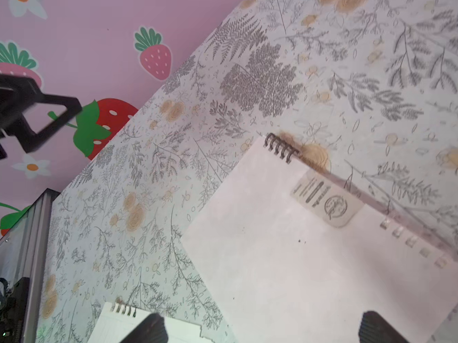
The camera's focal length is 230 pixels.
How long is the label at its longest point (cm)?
6

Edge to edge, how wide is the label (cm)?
3

